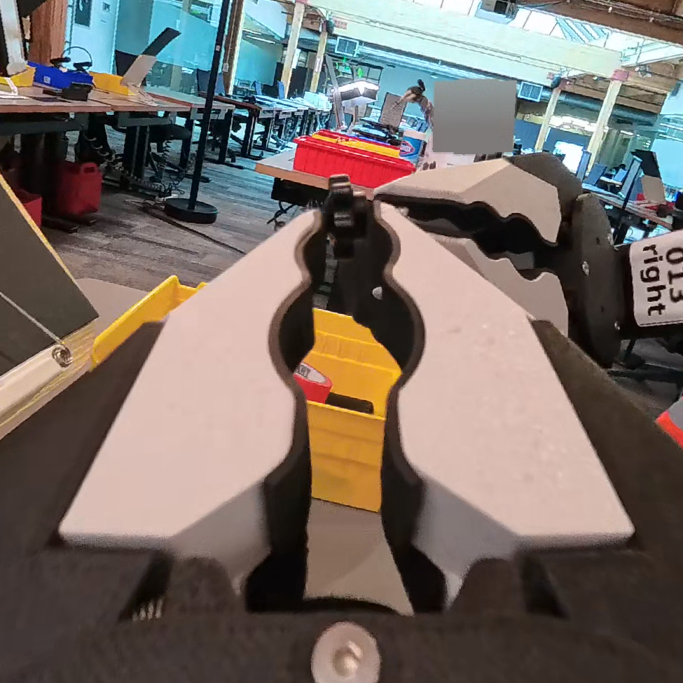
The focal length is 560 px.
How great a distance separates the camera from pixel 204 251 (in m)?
3.35

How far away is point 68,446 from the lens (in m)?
0.08

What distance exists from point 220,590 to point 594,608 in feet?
0.12

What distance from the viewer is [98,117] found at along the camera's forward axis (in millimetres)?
3371

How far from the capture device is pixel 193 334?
0.305 feet

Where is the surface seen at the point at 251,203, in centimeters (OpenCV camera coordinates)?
(-75.9, -122.1, 471.8)

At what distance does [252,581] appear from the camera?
405 millimetres

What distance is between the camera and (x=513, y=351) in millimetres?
89

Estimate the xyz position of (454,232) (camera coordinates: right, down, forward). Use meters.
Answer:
(0.034, -0.033, 0.162)

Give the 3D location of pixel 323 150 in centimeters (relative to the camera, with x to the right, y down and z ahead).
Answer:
(-5.6, -65.4, 182.6)

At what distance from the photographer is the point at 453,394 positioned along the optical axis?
3.23 inches

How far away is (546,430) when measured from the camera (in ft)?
0.25

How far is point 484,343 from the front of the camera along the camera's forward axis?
9.0 cm
